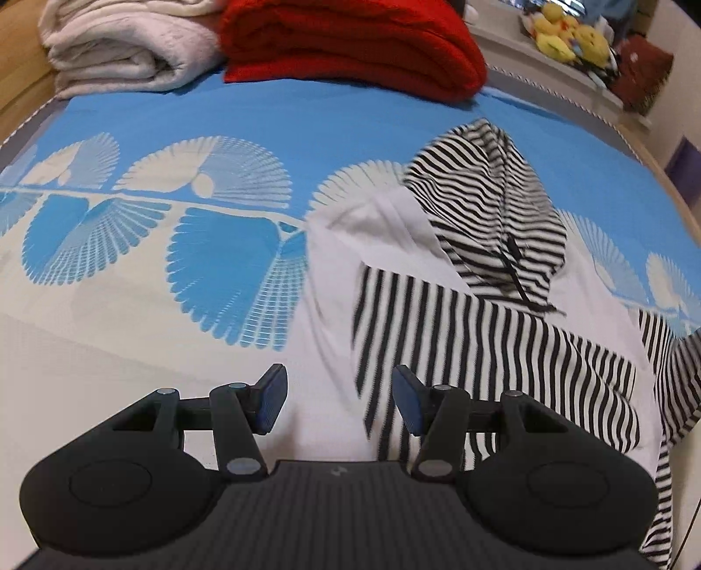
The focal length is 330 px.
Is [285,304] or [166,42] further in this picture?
[166,42]

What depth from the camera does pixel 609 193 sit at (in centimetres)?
54.6

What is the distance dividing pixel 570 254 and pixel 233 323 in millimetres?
443

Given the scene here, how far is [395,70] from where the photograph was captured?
0.560m

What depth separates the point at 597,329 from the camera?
307 millimetres

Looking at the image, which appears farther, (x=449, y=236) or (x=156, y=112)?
(x=156, y=112)

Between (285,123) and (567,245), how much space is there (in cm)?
48.5

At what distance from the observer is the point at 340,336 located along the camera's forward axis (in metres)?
0.294

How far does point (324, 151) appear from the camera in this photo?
1.508ft

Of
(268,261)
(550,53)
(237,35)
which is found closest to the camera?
(268,261)

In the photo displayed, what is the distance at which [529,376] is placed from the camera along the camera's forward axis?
274 millimetres

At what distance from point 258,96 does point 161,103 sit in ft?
0.698

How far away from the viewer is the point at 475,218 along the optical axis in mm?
401

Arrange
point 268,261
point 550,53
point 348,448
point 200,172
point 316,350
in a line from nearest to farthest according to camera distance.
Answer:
point 348,448
point 316,350
point 268,261
point 200,172
point 550,53

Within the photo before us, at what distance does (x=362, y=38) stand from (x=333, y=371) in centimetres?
60.2

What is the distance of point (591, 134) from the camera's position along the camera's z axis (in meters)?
0.720

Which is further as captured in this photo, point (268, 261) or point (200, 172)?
point (200, 172)

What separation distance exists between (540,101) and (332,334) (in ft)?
3.319

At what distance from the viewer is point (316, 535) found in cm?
4.2

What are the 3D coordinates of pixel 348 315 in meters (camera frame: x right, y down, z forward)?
(0.004, 0.022, 0.299)

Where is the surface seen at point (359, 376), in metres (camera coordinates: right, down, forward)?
(0.013, 0.073, 0.278)

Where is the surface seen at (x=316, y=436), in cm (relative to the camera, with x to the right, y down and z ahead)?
(-2.3, 12.1, 25.2)

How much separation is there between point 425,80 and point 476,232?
420mm
